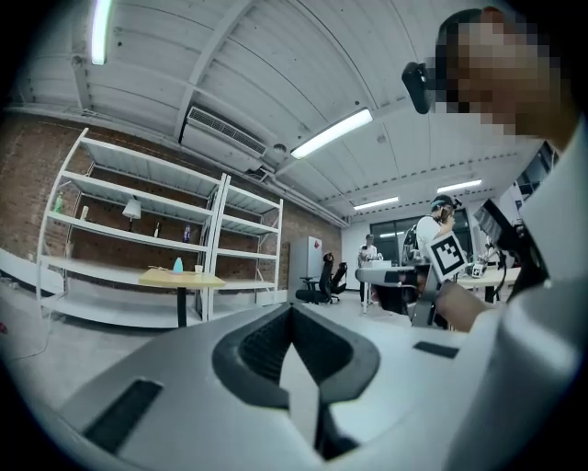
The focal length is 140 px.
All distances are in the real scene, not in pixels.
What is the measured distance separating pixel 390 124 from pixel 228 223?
9.149 feet

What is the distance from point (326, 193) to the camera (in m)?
3.618

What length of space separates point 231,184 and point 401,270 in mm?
2722

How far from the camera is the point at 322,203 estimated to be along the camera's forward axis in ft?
13.189

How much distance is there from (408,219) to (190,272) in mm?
5737

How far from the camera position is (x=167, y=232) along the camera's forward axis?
60.33 inches

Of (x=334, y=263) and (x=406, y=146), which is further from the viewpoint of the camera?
(x=334, y=263)

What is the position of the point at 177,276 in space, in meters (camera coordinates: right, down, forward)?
(-0.879, 0.307, 0.856)

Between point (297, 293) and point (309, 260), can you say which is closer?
point (297, 293)

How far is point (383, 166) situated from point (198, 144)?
3.314 metres

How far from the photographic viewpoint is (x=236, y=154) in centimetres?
191.5

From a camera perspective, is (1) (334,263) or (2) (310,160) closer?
(2) (310,160)

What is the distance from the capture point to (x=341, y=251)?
516.2 cm

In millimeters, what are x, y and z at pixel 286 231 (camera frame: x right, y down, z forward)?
(-165, -111, 3184)

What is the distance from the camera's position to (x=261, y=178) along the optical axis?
2573 millimetres

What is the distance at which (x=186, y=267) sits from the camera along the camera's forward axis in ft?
5.477

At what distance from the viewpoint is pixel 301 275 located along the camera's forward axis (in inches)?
107.21

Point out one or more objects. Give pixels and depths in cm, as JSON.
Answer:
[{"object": "cup", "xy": [197, 270], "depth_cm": 108.1}, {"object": "container", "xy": [178, 267], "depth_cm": 94.4}]
